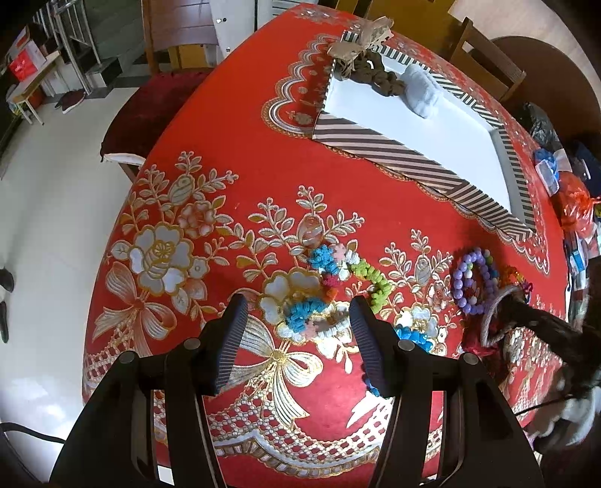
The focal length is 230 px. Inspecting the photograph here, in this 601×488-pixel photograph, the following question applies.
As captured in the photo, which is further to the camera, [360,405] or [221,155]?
[221,155]

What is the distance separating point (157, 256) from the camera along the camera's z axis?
0.142m

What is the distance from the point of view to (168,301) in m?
0.136

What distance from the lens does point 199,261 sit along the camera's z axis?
5.78 inches

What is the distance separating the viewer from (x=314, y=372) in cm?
14.2

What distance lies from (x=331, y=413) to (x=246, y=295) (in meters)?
0.107

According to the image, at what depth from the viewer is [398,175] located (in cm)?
19.9

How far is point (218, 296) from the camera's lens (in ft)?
0.472

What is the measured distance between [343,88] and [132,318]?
0.302 meters

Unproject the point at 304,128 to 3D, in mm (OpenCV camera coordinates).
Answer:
(6, -106, 192)

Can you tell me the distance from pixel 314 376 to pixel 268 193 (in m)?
0.136

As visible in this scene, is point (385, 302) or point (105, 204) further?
point (105, 204)

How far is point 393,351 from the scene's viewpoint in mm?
75

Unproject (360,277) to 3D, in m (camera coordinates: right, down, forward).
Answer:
(0.046, 0.024, 0.166)

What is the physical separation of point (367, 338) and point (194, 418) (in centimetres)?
7.2

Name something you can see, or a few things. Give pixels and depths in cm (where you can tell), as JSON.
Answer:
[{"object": "purple bead bracelet", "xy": [475, 282]}, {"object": "red tablecloth", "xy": [233, 188], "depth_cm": 16.5}, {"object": "knotted blue-and-white bracelet", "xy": [308, 319]}, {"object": "striped box", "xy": [413, 135], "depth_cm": 21.9}, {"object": "thin grey-white ring bracelet", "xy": [496, 315]}, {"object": "red tassel", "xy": [475, 345], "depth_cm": 16.8}]

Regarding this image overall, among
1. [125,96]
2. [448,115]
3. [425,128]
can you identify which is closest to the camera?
[425,128]

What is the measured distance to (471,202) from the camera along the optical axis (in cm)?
19.3
